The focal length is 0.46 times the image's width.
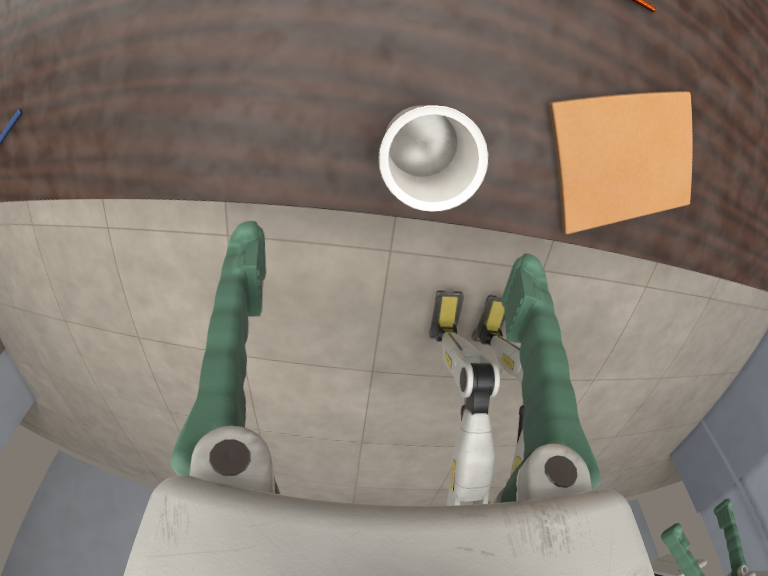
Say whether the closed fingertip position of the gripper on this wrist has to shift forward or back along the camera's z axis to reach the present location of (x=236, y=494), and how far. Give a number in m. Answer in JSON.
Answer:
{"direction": "back", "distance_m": 0.127}

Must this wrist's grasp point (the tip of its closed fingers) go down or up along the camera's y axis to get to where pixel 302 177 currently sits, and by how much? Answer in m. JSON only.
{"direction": "up", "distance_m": 0.108}

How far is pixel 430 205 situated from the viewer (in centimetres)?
28.6

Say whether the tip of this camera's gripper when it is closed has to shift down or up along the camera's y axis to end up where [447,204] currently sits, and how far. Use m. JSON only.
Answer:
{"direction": "up", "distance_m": 0.057}

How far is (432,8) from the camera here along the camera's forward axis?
267mm

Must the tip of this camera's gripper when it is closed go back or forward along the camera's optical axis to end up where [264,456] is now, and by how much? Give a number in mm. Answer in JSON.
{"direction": "back", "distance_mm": 110}

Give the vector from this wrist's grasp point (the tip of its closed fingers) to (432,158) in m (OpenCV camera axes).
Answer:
(0.048, -0.124, 0.174)

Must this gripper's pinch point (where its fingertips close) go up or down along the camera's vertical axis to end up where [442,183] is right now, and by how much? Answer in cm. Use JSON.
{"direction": "up", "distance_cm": 8.8}

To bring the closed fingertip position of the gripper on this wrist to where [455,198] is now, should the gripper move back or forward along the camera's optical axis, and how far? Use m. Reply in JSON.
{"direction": "forward", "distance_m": 0.106}

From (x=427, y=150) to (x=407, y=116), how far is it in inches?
4.12

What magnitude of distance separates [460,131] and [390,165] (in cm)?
7.6

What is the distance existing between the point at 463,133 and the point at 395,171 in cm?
7.4

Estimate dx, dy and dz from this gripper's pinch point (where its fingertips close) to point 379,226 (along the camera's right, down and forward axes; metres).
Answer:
(-0.018, -0.196, 1.006)

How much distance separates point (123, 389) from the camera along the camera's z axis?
5.596 ft

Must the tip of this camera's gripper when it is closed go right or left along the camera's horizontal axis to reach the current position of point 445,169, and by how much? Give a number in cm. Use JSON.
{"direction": "right", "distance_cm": 6.2}

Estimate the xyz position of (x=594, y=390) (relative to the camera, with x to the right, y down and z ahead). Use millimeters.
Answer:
(1186, 577, 1678)

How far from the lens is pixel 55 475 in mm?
2199

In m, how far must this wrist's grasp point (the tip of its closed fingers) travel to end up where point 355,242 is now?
1.052

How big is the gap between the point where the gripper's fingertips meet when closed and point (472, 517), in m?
0.136

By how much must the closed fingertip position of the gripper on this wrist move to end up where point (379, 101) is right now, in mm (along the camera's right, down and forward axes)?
(-7, -176, 145)
